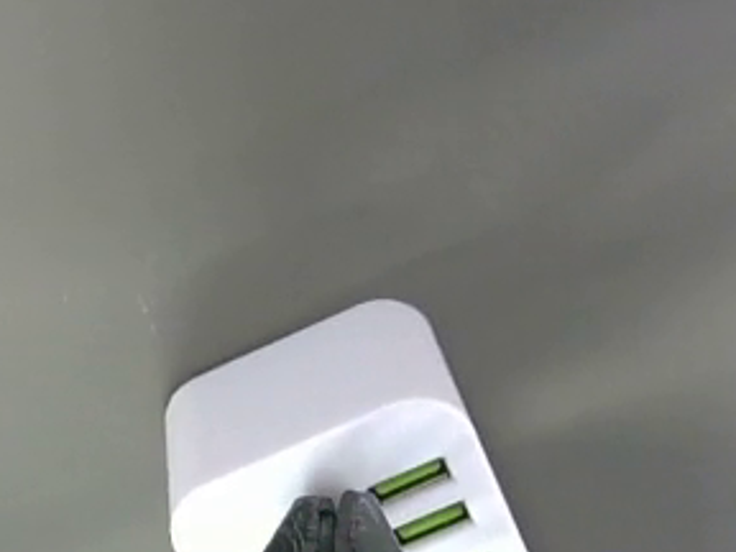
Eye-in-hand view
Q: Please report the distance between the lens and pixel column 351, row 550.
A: 11.3 cm.
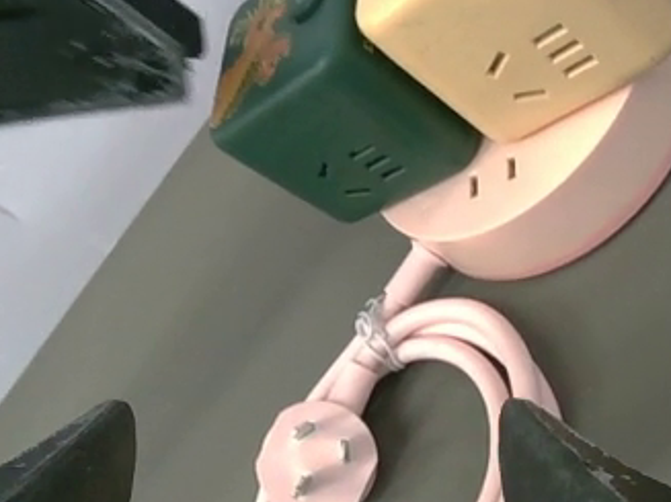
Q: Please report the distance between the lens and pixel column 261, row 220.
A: 37.4 cm.
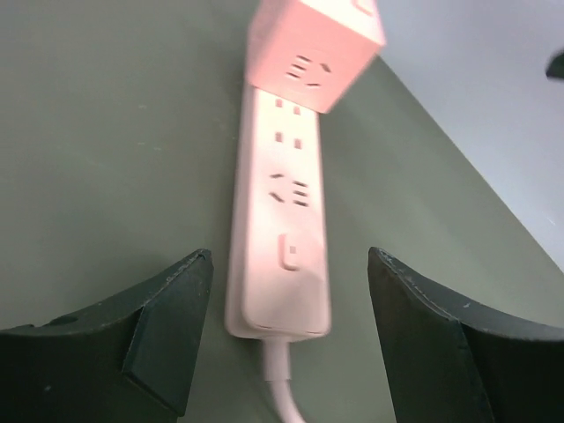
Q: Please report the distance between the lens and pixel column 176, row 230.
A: 17.1 cm.
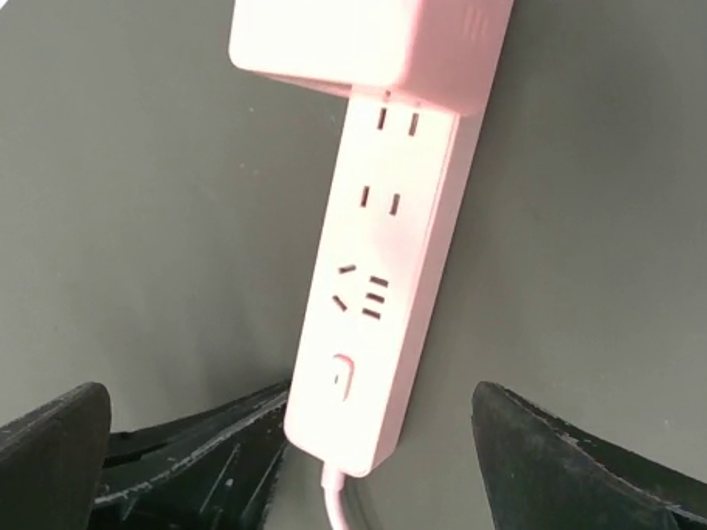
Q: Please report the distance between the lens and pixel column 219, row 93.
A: 29.3 cm.
